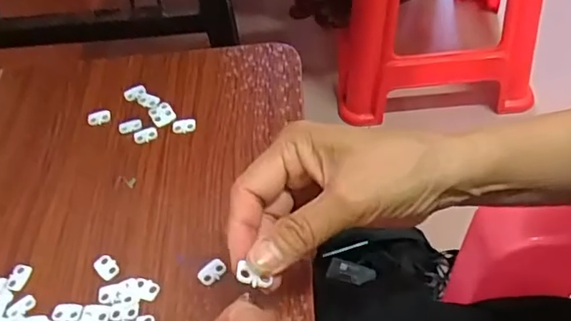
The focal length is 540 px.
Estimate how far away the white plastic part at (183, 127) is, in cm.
45.3
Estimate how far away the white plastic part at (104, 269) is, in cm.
37.7
